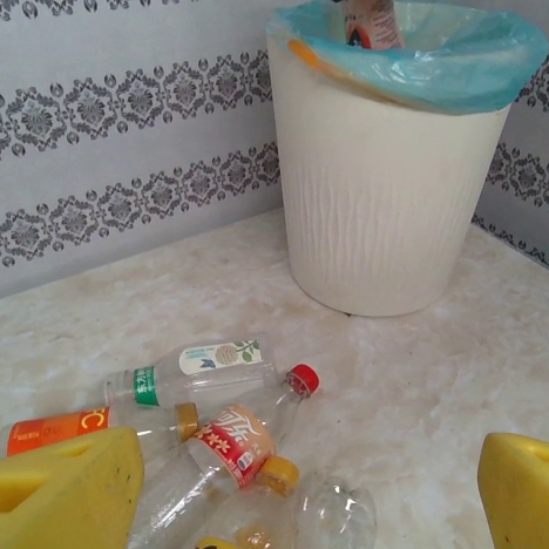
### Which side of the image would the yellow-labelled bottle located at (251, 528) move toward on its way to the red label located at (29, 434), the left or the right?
Left.

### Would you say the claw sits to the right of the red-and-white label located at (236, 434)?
Yes.

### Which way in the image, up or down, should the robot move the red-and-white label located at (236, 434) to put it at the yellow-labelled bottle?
Down.

